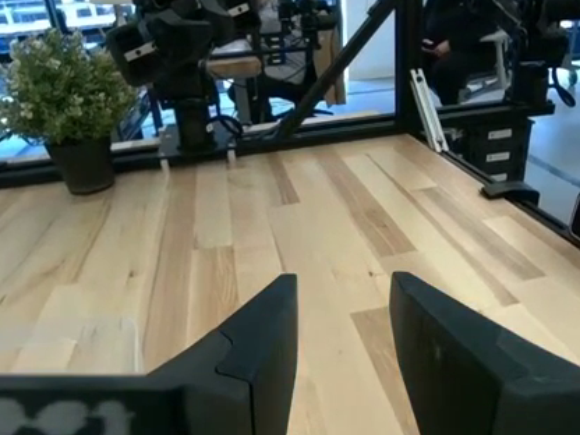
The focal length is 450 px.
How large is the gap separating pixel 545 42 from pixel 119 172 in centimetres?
75.7

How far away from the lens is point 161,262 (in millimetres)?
468

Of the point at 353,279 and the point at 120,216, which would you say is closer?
the point at 353,279

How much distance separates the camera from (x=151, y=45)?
0.51m

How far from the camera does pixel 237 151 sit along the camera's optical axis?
0.76m

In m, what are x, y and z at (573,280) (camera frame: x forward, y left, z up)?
(0.369, -0.240, -0.054)

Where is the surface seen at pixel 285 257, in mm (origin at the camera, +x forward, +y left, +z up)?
(454, 4, -40)

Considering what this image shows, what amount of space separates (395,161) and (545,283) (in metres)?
0.34

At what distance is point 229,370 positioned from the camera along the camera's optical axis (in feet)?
0.20

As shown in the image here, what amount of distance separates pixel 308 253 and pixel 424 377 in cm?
37.5

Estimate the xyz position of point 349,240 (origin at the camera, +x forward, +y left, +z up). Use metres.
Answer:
(0.471, -0.062, -0.024)

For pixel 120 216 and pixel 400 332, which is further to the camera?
pixel 120 216

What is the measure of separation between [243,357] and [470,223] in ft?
1.51

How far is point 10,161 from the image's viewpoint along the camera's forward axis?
0.79 meters

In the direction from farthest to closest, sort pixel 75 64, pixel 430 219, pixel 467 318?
pixel 75 64 > pixel 430 219 > pixel 467 318

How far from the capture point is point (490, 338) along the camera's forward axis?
2.77 inches

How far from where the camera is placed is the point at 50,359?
35.3cm

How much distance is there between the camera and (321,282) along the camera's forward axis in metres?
0.41

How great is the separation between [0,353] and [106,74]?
38.1 cm

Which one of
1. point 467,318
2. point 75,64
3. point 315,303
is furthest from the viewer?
point 75,64

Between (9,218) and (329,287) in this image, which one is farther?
(9,218)

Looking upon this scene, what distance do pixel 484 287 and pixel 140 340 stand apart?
28.6 cm

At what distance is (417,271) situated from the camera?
40.7 centimetres
